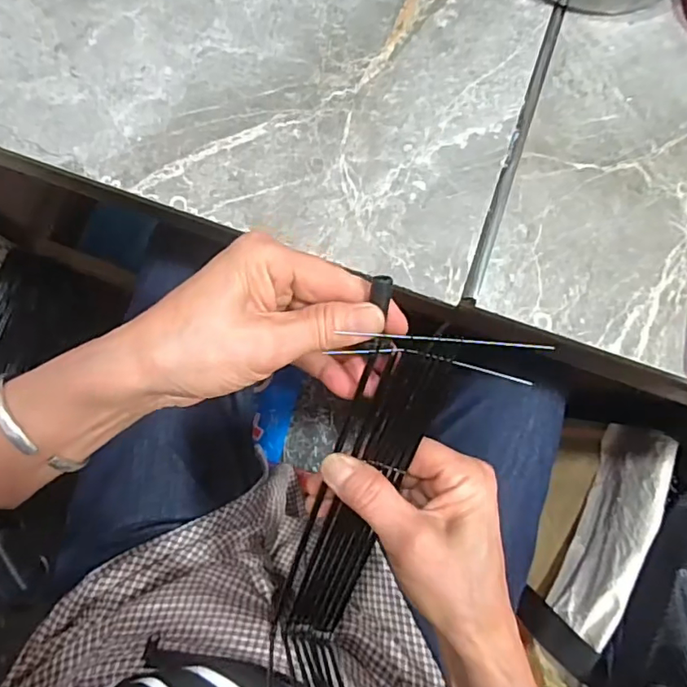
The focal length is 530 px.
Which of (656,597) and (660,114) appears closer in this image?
(660,114)

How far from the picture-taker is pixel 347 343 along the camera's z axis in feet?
0.832

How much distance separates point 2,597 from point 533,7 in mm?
470

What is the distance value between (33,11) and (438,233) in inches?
12.27

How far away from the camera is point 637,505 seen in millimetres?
539

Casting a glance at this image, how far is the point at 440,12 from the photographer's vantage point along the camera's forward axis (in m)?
0.369

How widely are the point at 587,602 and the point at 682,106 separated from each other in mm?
432

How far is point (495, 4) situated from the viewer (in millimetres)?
373

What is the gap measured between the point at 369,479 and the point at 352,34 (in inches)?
11.62

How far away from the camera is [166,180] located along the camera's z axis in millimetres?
336

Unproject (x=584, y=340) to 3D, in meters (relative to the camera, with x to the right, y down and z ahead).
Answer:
(0.148, -0.002, 0.341)

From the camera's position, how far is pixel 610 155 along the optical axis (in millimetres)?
362

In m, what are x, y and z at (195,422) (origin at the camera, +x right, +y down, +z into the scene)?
(-0.132, 0.069, 0.458)

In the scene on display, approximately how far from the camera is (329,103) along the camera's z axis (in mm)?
353

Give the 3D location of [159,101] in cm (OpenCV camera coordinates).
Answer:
(-12.4, -16.1, 34.3)

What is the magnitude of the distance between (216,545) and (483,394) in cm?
26.1

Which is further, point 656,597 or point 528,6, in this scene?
point 656,597

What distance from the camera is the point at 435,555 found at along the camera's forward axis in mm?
259

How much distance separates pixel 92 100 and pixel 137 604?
14.31 inches

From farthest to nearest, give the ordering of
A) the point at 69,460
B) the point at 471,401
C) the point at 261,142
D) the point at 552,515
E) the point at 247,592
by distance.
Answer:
the point at 552,515 > the point at 471,401 > the point at 247,592 > the point at 261,142 > the point at 69,460

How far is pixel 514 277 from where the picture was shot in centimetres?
34.5

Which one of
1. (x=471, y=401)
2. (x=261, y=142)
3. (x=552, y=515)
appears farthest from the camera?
(x=552, y=515)

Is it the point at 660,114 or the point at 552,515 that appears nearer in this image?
the point at 660,114
